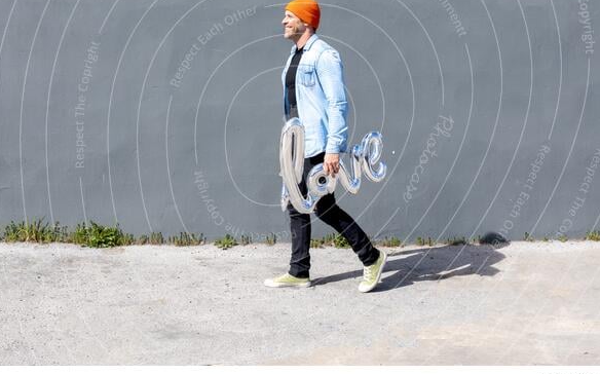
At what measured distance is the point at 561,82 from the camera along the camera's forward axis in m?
8.49

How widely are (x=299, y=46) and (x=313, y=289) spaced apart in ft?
5.38

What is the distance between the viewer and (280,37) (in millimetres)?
8339

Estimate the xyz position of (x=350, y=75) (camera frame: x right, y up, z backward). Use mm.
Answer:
(400, 878, -8375)

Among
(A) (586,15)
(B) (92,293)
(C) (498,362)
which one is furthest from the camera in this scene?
(A) (586,15)

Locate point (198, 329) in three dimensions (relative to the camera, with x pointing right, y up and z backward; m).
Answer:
(-0.61, -0.85, -6.41)

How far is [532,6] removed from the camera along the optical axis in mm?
8383

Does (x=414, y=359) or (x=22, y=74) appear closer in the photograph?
(x=414, y=359)

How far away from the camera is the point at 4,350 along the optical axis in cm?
599

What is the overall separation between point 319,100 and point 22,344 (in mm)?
2398

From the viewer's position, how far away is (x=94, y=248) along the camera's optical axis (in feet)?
27.1

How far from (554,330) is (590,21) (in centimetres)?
306

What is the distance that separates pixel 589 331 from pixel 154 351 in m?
2.56

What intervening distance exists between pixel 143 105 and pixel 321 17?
1.55 metres

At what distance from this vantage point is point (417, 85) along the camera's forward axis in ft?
27.6

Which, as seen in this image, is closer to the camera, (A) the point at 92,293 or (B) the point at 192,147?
(A) the point at 92,293

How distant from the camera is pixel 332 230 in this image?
8.41 meters

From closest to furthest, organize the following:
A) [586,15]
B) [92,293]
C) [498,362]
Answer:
[498,362], [92,293], [586,15]

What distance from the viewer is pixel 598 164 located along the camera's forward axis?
859 cm

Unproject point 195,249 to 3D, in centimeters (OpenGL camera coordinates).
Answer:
(-81, -48, -832)

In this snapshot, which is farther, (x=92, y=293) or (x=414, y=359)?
(x=92, y=293)

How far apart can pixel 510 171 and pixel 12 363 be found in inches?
173

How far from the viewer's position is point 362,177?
8.19 m
